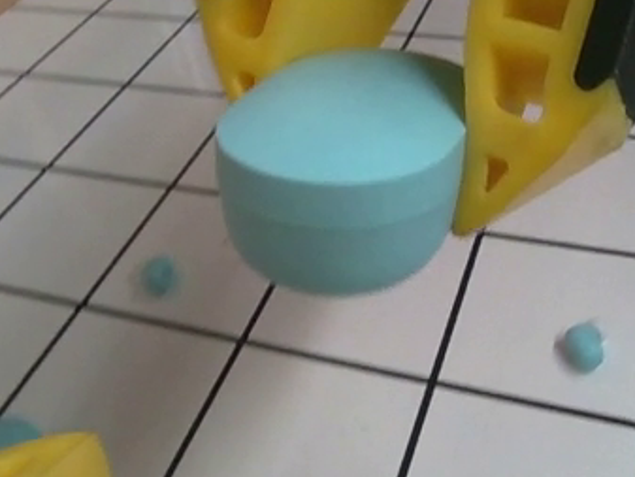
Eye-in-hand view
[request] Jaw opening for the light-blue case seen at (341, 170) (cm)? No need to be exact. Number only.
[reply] 4
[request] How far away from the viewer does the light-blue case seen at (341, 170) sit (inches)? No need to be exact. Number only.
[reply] 4
